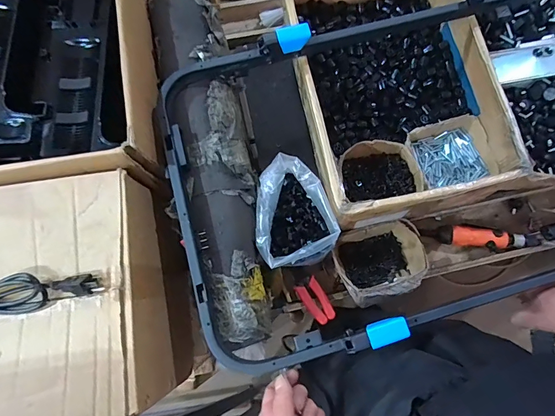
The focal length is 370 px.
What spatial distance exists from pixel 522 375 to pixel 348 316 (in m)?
0.431

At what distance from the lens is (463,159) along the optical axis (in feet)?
2.450

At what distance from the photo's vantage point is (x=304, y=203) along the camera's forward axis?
68.3cm

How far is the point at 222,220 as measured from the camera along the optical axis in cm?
60.7

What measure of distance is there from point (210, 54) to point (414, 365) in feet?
1.963

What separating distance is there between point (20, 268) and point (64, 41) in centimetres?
43.9

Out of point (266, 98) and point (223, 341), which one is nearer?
point (223, 341)

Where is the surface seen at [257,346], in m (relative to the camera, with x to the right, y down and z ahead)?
(-0.027, 0.213, 0.592)

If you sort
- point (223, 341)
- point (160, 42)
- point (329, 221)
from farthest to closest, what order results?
point (160, 42)
point (329, 221)
point (223, 341)

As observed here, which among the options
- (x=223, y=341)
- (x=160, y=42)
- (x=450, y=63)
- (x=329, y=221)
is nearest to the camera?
(x=223, y=341)

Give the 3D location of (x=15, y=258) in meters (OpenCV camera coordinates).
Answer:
(-0.359, 0.069, 0.572)

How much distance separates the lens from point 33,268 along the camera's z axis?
56.6 cm

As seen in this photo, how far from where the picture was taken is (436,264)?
0.781 m

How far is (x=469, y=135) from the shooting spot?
2.452 feet

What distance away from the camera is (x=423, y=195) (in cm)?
58.9

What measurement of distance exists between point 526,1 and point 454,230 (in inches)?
22.04

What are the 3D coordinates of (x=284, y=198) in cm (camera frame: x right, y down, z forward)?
(1.7, -1.9, 69.0)

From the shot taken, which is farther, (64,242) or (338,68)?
(338,68)

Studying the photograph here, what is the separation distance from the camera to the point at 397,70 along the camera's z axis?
0.794 m

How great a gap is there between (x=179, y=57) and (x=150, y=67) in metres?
0.062

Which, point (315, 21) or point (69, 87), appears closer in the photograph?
point (69, 87)

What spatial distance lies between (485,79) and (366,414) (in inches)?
23.91

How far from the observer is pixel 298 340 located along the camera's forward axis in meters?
0.527
